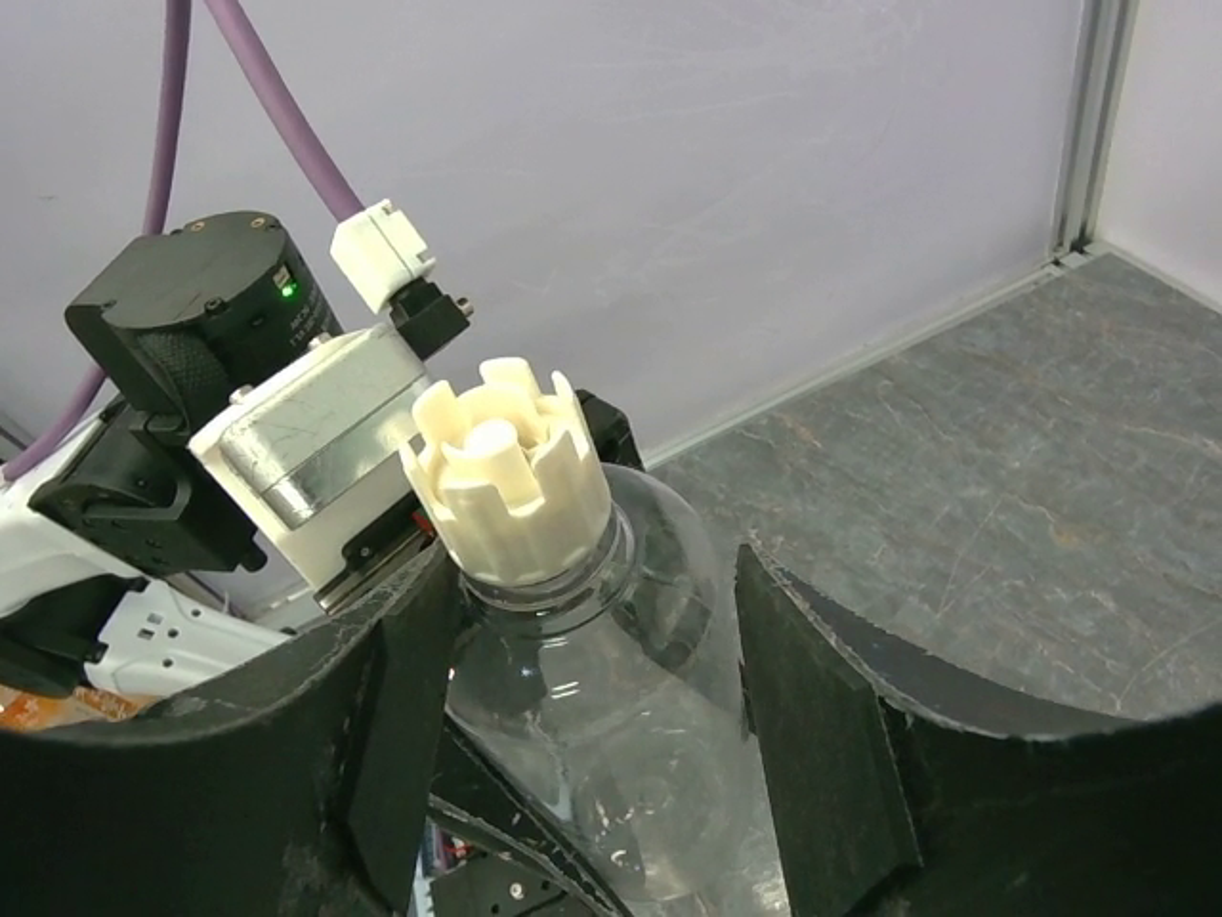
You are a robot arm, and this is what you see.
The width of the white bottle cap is 0.029 m.
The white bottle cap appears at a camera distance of 0.117 m.
